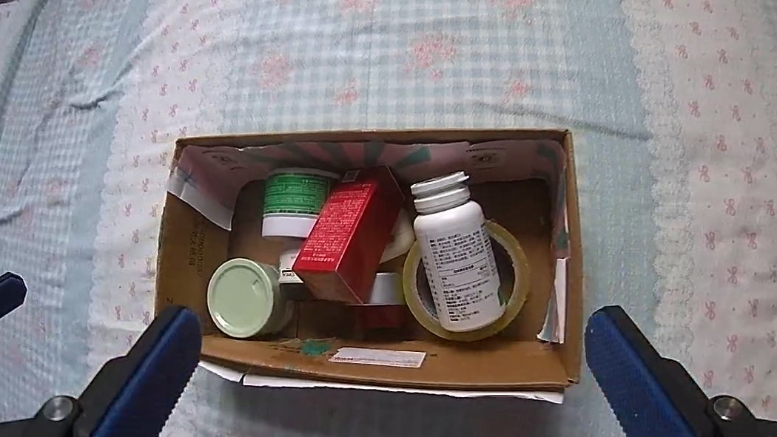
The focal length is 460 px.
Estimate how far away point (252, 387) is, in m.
0.38
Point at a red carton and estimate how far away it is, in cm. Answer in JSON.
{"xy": [338, 257], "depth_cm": 30.1}
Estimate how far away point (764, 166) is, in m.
0.32
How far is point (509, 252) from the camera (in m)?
0.33
